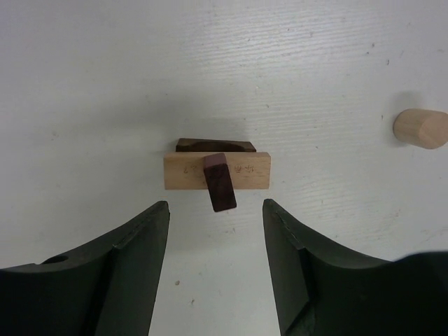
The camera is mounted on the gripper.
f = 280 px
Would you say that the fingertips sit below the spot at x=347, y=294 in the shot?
no

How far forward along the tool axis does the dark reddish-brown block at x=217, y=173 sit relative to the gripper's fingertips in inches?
0.9

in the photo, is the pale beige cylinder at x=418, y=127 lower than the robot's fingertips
no

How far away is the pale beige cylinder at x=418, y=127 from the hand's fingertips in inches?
6.8

